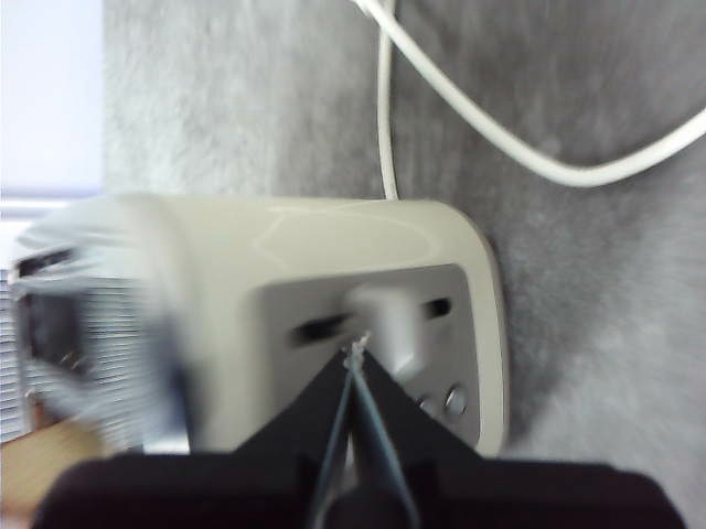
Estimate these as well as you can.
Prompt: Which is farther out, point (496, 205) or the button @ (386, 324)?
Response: Point (496, 205)

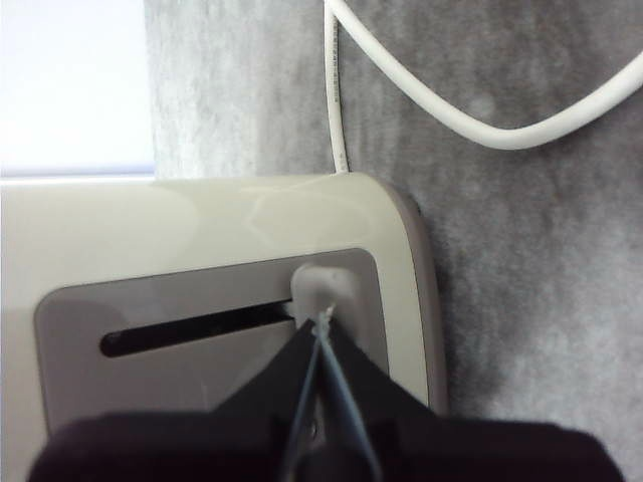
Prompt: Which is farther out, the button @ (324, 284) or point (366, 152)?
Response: Point (366, 152)

